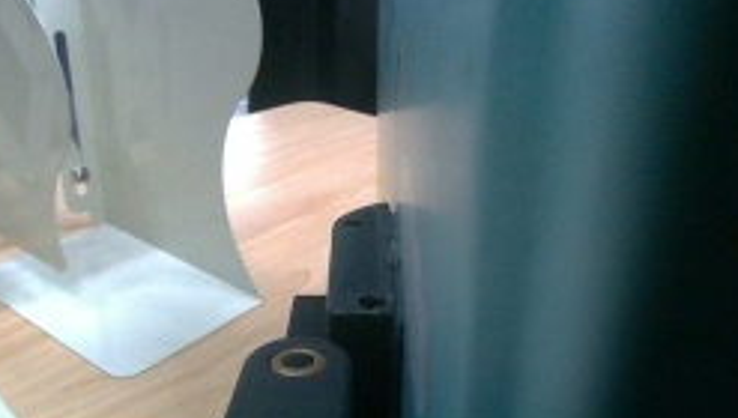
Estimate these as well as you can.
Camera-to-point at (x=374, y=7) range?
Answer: 157.4 cm
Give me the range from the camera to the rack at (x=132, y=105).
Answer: 34.4 cm
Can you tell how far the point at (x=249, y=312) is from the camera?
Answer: 32.2 cm
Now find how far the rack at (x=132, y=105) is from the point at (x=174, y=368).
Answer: 14.6 cm
